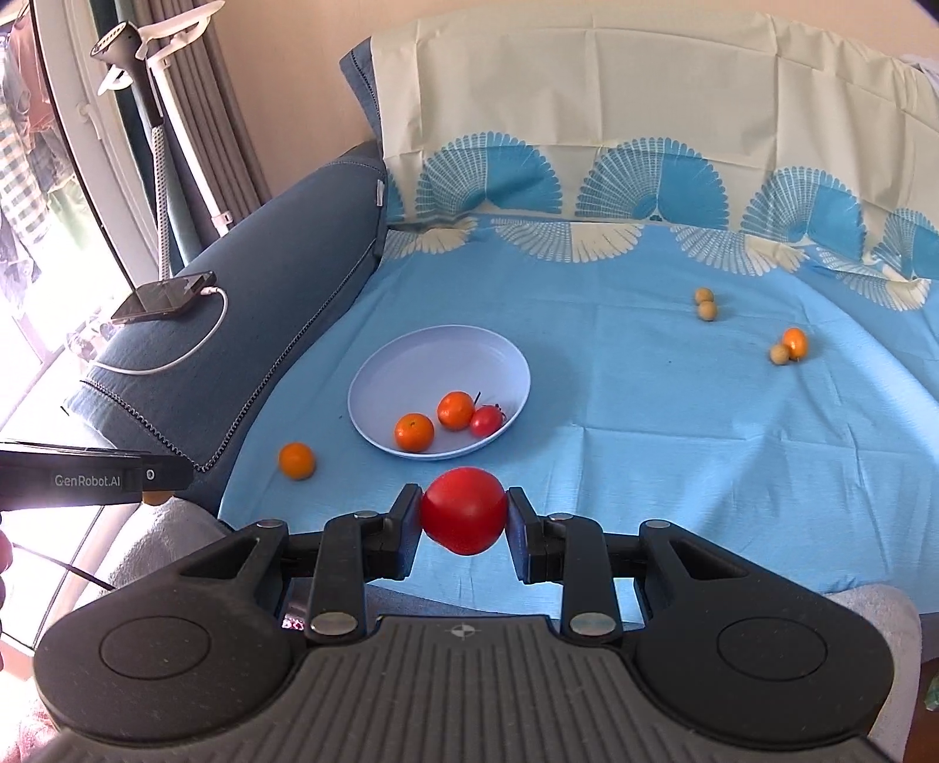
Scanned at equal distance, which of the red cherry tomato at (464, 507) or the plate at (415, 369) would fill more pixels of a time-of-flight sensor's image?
The plate
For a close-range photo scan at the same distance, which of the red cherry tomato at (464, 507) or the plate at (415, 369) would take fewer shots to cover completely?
The red cherry tomato
